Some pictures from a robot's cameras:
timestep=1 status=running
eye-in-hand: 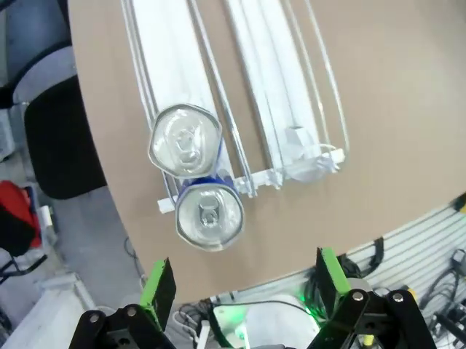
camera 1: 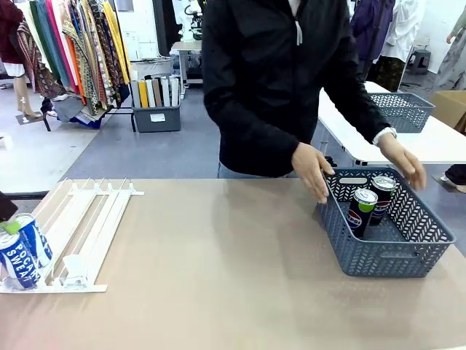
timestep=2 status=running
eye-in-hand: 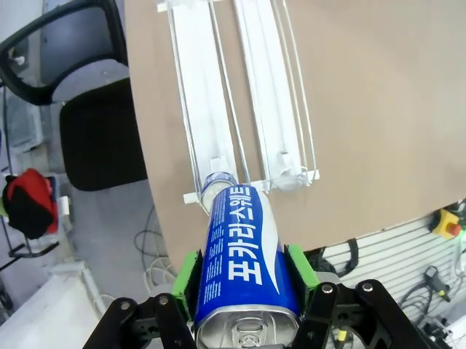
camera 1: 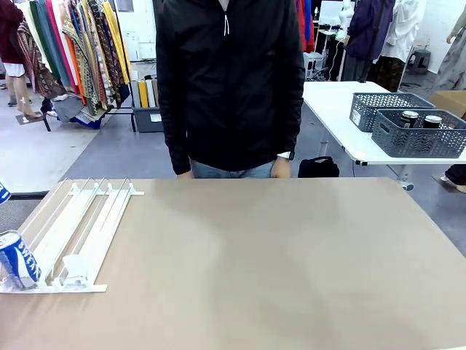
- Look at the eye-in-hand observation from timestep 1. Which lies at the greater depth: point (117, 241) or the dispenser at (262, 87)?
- Point (117, 241).
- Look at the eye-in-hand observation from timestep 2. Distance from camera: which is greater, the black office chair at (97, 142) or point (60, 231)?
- Point (60, 231).
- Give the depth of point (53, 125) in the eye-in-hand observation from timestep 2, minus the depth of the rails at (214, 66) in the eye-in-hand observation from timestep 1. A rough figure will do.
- 950 mm.
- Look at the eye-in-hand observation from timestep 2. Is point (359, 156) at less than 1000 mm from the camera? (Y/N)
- Y.
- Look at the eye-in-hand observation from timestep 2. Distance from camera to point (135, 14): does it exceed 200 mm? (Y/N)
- Y.
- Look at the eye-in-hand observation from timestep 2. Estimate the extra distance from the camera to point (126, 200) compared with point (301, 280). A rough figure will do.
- 1250 mm.
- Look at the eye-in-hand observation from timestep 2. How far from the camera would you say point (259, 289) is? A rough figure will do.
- 103 mm.
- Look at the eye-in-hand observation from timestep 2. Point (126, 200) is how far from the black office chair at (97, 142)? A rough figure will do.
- 533 mm.
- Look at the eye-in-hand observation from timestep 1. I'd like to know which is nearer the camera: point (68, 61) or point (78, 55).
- Point (78, 55).
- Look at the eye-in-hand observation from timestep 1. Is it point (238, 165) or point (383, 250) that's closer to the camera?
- Point (238, 165).
